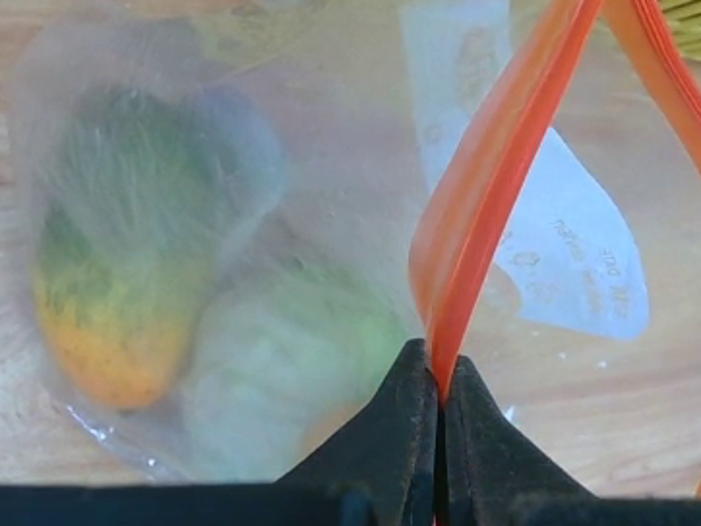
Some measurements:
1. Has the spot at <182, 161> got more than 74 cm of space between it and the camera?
no
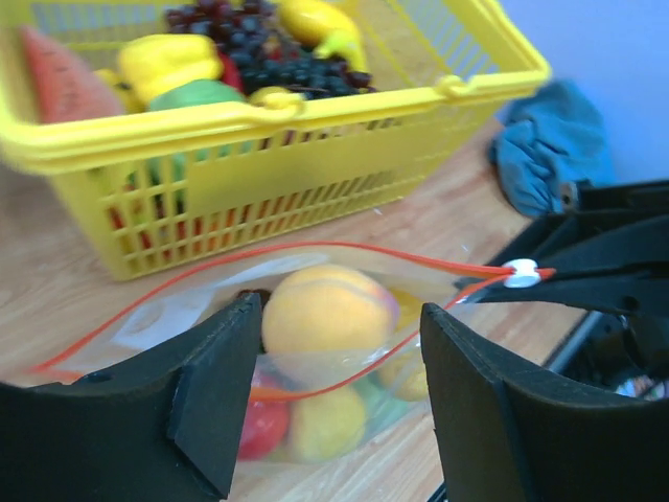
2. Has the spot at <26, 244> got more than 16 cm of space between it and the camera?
yes
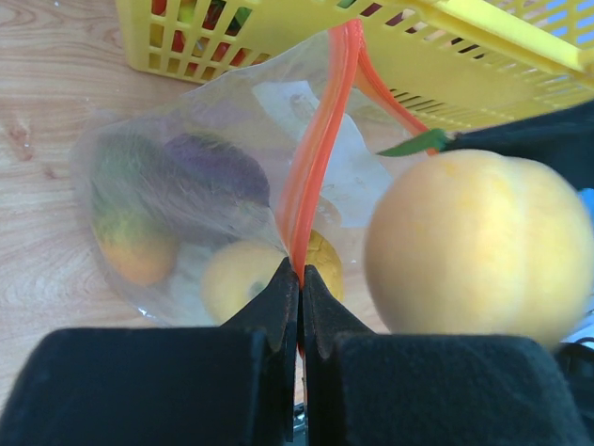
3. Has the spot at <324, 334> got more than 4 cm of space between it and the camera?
yes
